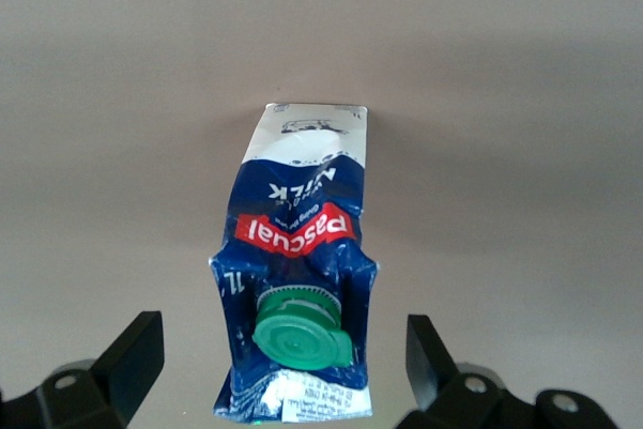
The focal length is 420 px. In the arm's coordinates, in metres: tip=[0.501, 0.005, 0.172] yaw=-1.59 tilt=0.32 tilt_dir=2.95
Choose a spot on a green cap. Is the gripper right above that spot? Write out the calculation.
Green cap: at (297, 333)
Spot straight below the gripper: (288, 324)
Error right in the image ≈ 0.006 m
Error up in the image ≈ 0.016 m, after correcting for the viewing angle (in raw pixels, the point is below the landing spot)
Image right, in the arm's axes = (cos(yaw), sin(yaw)) = (cos(-1.59), sin(-1.59)) = (-0.019, -1.000)
Image up, in the arm's axes = (-sin(yaw), cos(yaw)) = (1.000, -0.019)
Move = error right × image right + error up × image up = 0.006 × (-0.019, -1.000) + 0.016 × (1.000, -0.019) = (0.016, -0.006) m
Goal = tip + move = (0.501, 0.005) + (0.016, -0.006) = (0.517, -0.001) m
Length of the move = √(0.016² + (-0.006)²) = 0.017 m
Lined up (within 0.02 m)? 0.017 < 0.02, so yes
